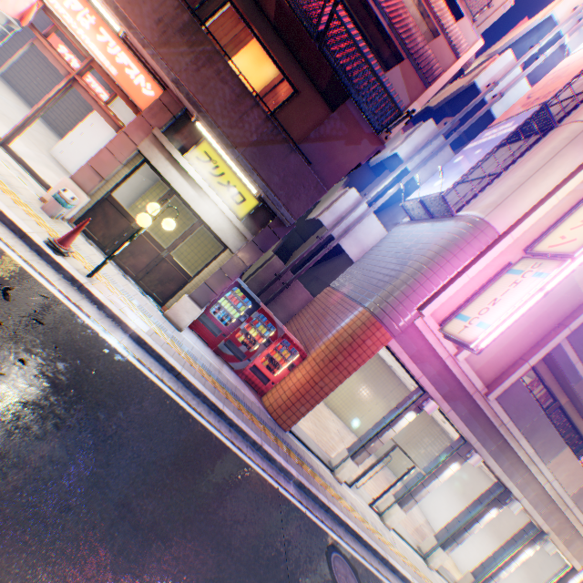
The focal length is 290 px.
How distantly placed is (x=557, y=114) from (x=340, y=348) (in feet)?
38.4

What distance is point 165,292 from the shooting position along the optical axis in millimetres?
8164

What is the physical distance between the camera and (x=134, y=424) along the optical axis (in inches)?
187

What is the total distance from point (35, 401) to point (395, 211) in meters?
15.8

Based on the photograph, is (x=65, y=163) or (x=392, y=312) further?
(x=65, y=163)

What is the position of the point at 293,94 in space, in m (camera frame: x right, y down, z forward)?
(0.06, -5.43, 8.03)

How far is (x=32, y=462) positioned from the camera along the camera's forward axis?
3.20m

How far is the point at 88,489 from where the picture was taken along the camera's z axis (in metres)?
3.47

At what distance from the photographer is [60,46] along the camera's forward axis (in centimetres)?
1183

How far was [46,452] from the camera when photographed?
339 cm

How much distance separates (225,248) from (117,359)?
3.90 meters

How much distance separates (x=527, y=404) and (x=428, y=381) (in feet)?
12.6

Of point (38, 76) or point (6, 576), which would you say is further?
point (38, 76)

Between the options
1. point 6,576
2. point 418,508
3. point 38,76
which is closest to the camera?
point 6,576

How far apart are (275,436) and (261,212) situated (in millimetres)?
6347

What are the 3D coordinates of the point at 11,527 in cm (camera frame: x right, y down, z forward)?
(-259, 218, 269)

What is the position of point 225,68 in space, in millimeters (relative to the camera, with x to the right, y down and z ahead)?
(-1454, -4904, 6418)

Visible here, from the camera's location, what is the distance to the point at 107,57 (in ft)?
22.7

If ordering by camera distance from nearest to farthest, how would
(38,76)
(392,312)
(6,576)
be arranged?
(6,576)
(392,312)
(38,76)

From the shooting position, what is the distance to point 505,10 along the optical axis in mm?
13820

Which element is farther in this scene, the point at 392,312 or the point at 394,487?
the point at 394,487

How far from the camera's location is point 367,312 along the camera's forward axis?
9.30 metres

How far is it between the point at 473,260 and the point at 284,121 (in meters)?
6.90
